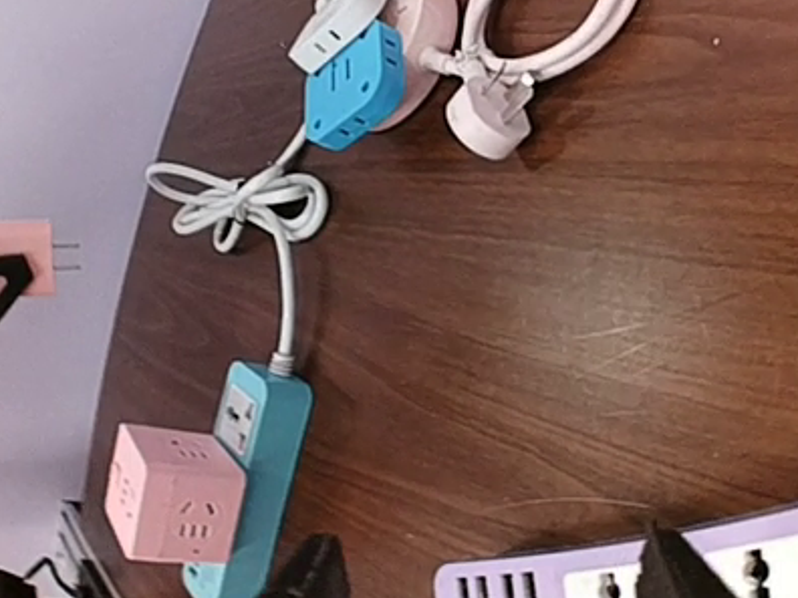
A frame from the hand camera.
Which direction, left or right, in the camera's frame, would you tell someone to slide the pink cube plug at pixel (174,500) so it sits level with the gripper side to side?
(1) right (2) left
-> 1
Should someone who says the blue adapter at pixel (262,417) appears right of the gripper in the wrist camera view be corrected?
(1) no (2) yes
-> 2
